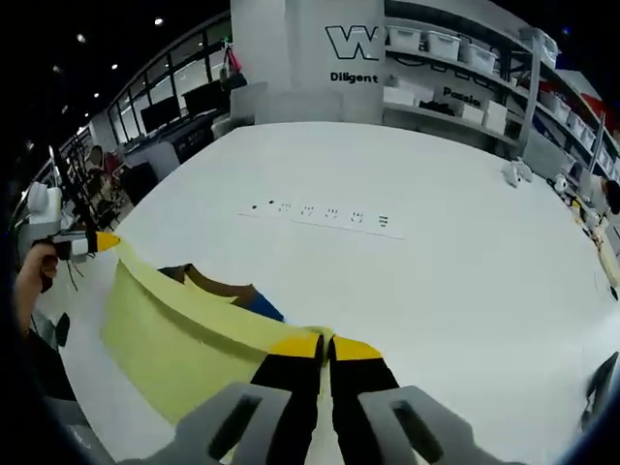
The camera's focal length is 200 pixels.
Tell me the depth offset from the spot at pixel (447, 116) to the spot at pixel (423, 120).
A: 2.9 ft
B: 1.5 ft
C: 0.8 ft

B

Tell me the depth offset from the spot at pixel (367, 137) to the spot at pixel (269, 80).
A: 7.7 ft
B: 1.6 ft
C: 3.5 ft

C

Tell me the depth offset from the spot at pixel (443, 249) to the spot at pixel (439, 125).
A: 4.7 ft
B: 2.6 ft

A

how far is the spot at pixel (339, 277) from the spot at pixel (447, 116) in real life
A: 6.1 ft
B: 10.8 ft

A

